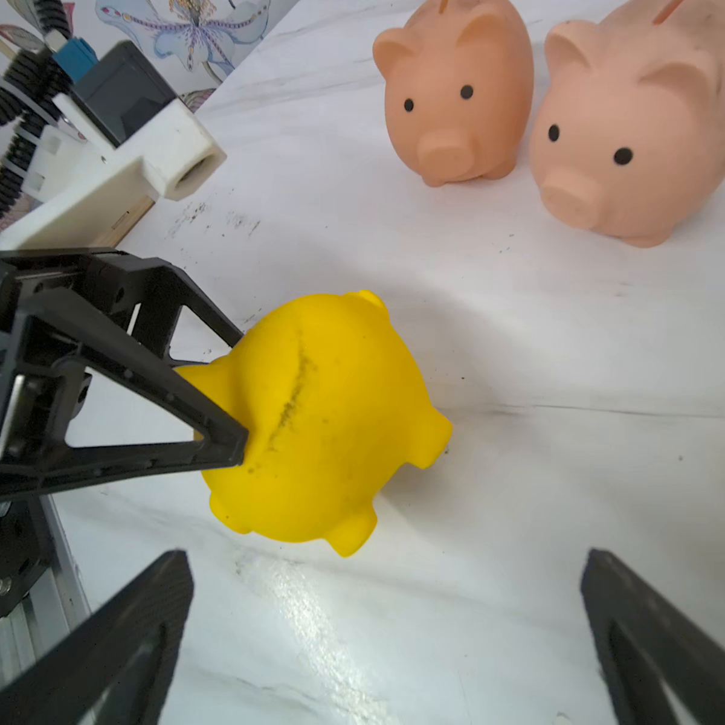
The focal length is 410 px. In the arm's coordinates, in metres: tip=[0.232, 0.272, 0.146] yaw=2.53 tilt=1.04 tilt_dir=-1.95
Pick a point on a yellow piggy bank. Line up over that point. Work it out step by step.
Yellow piggy bank: pixel (318, 381)
Where the gripper would land: (479, 594)
Gap right in the image ≈ -0.039 m
Gap up in the image ≈ 0.066 m
Image right, in the arm's axes = (cos(yaw), sin(yaw)) = (cos(2.53), sin(2.53)) = (-0.819, 0.574)
Image up, in the arm's axes = (-sin(yaw), cos(yaw)) = (-0.574, -0.819)
Move = gap right × image right + gap up × image up = -0.039 × (-0.819, 0.574) + 0.066 × (-0.574, -0.819) = (-0.006, -0.076) m
Goal = tip + move = (0.232, 0.272) + (-0.006, -0.076) = (0.226, 0.196) m
Distance to move = √((-0.006)² + (-0.076)²) = 0.076 m
Lined up already (within 0.02 m)? 0.076 ≥ 0.02, so no
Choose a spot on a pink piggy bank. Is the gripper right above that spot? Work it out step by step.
Pink piggy bank: pixel (656, 101)
Where the gripper would land: (479, 594)
Gap right in the image ≈ 0.109 m
Gap up in the image ≈ 0.168 m
Image right, in the arm's axes = (cos(yaw), sin(yaw)) = (cos(2.53), sin(2.53)) = (-0.819, 0.574)
Image up, in the arm's axes = (-sin(yaw), cos(yaw)) = (-0.574, -0.819)
Move = gap right × image right + gap up × image up = 0.109 × (-0.819, 0.574) + 0.168 × (-0.574, -0.819) = (-0.186, -0.075) m
Goal = tip + move = (0.232, 0.272) + (-0.186, -0.075) = (0.046, 0.197) m
Distance to move = √((-0.186)² + (-0.075)²) = 0.201 m
Lined up (within 0.02 m)? 0.201 ≥ 0.02, so no
